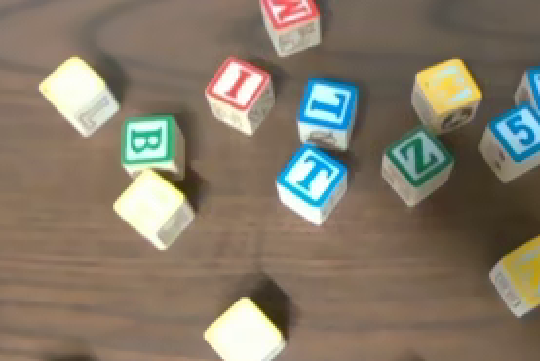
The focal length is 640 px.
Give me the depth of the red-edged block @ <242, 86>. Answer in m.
0.377
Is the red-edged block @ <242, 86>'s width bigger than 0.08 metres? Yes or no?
No
